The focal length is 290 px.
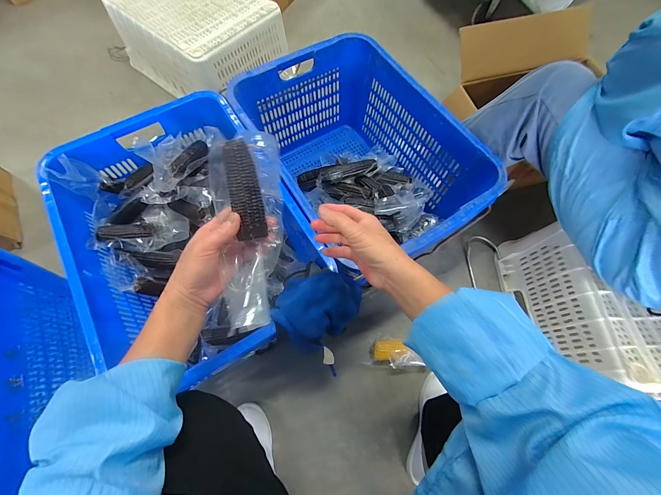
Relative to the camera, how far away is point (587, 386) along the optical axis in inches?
10.33

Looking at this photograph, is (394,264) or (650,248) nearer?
(394,264)

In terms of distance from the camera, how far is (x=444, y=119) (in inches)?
27.76

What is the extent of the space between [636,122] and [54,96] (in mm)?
1752

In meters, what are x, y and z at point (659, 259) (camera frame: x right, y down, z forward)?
(0.563, 0.020, 0.502)

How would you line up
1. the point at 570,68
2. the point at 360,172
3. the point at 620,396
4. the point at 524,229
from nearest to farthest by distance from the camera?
the point at 620,396 < the point at 570,68 < the point at 360,172 < the point at 524,229

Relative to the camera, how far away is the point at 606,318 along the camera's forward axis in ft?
1.983

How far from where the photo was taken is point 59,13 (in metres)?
1.278

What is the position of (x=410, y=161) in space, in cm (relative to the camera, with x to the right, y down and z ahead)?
(24.2, -26.0, 88.7)

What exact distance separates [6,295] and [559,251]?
118.1cm

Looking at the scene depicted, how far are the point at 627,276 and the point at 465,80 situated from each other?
678 millimetres

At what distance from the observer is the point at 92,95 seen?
1.143 meters

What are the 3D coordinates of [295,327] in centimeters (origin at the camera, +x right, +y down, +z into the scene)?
(-5.8, 13.2, 48.5)

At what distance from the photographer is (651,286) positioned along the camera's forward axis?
1.755 ft

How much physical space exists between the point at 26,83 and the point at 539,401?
1.854 meters

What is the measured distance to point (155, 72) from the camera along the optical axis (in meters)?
1.119

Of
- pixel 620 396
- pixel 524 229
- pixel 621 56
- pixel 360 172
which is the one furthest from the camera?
pixel 524 229

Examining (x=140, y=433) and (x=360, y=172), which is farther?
(x=360, y=172)

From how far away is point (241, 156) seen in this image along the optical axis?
14.22 inches

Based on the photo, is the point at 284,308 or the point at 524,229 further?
the point at 524,229

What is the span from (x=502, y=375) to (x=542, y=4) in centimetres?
143.7

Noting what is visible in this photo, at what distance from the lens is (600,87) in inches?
20.51

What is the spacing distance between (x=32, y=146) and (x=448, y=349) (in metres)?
1.503
